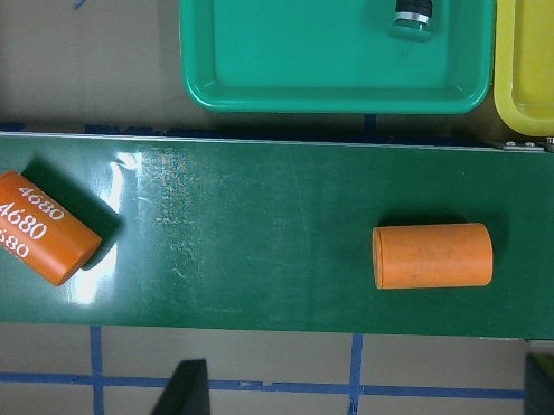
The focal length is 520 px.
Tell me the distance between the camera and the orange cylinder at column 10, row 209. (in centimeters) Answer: 37.5 cm.
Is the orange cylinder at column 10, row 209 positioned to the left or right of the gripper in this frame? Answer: Left.
